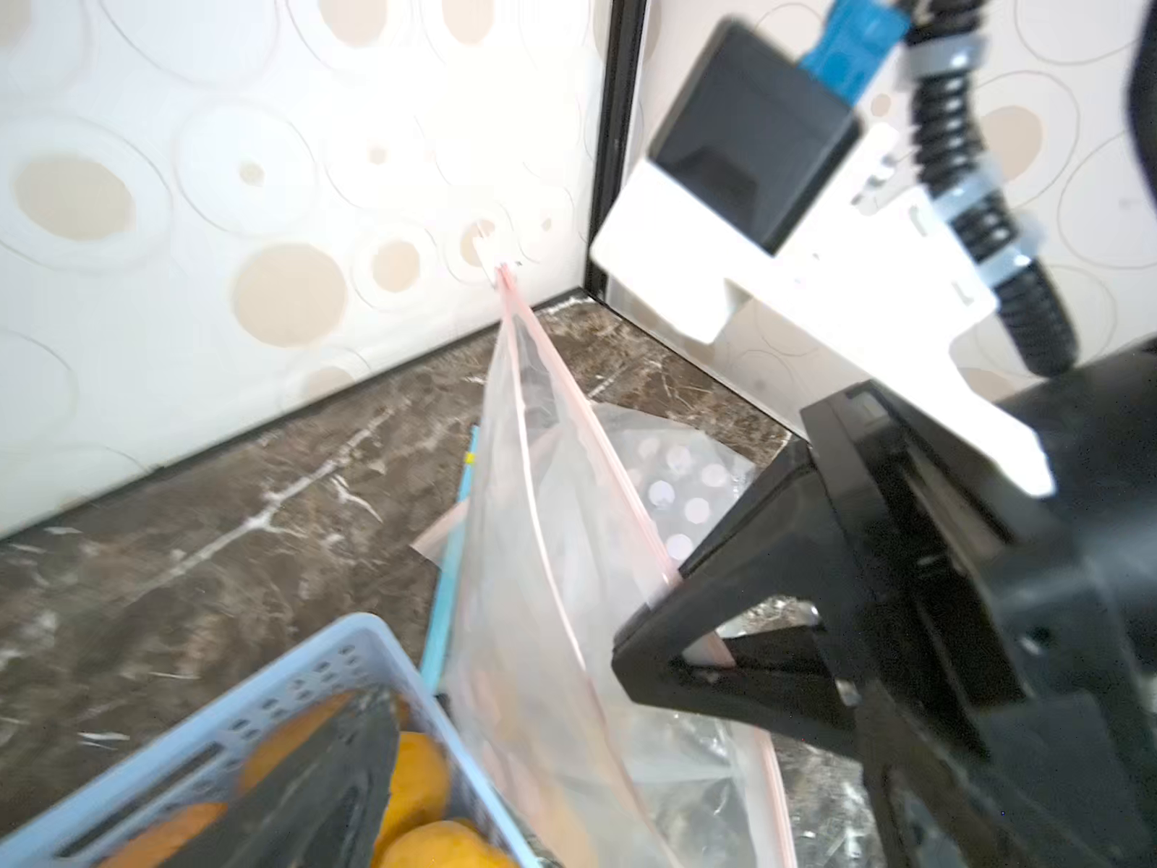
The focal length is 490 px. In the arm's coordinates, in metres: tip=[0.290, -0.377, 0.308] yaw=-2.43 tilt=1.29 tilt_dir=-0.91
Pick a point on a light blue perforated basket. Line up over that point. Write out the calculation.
Light blue perforated basket: pixel (181, 769)
Spot straight below the gripper: below the picture
Error right in the picture: about -0.202 m
Error up in the picture: about 0.038 m
Picture right, in the arm's axes = (cos(yaw), sin(yaw)) = (cos(-2.43), sin(-2.43)) = (-0.757, -0.653)
Picture up, in the arm's axes = (-sin(yaw), cos(yaw)) = (0.653, -0.757)
Move = error right * picture right + error up * picture up = -0.202 * (-0.757, -0.653) + 0.038 * (0.653, -0.757) = (0.178, 0.103) m
Target = tip + move = (0.290, -0.377) + (0.178, 0.103) = (0.468, -0.274) m
Length of the move = sqrt(0.178^2 + 0.103^2) = 0.206 m
Lined up before the move (within 0.02 m)? 0.206 >= 0.02, so no
